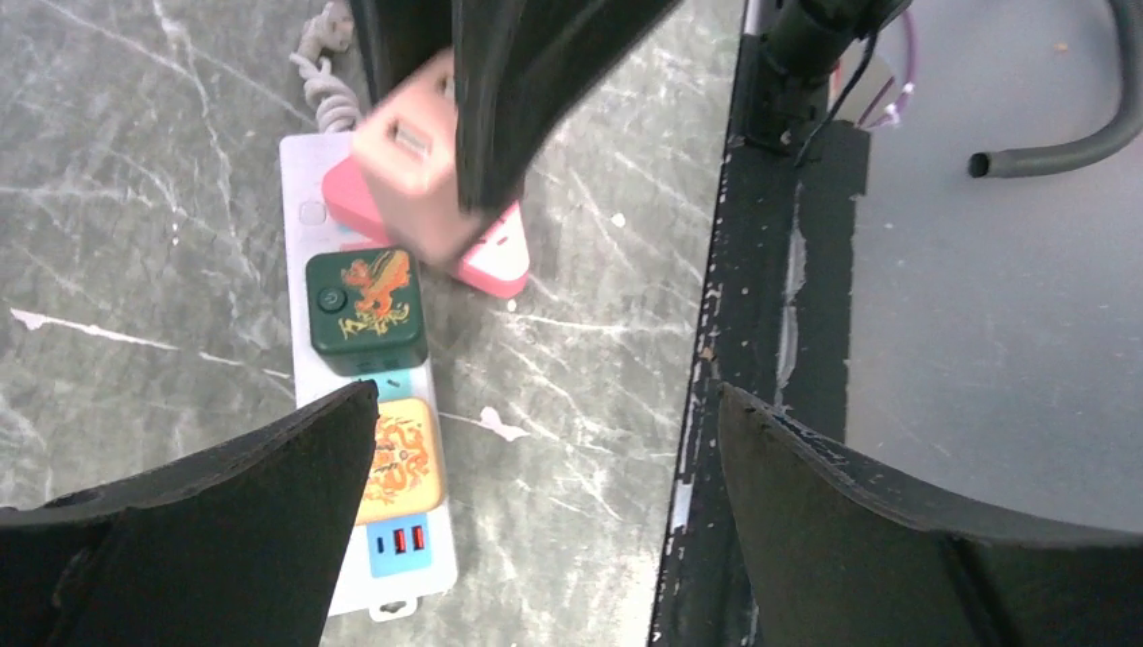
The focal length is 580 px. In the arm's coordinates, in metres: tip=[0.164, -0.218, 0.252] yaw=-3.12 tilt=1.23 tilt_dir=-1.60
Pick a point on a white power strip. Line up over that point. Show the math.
White power strip: pixel (387, 593)
Where the gripper would land: (506, 478)
Gap right in the image ≈ -0.063 m
Gap up in the image ≈ -0.066 m
Image right, in the arm's axes = (cos(yaw), sin(yaw)) = (cos(-3.12), sin(-3.12)) = (-1.000, -0.022)
Image up, in the arm's axes = (-sin(yaw), cos(yaw)) = (0.022, -1.000)
Move = gap right × image right + gap up × image up = -0.063 × (-1.000, -0.022) + (-0.066) × (0.022, -1.000) = (0.062, 0.067) m
Goal = tip + move = (0.164, -0.218) + (0.062, 0.067) = (0.226, -0.151) m
Length of the move = √(0.062² + 0.067²) = 0.091 m
Lined up before the move (within 0.02 m)? 0.091 ≥ 0.02, so no
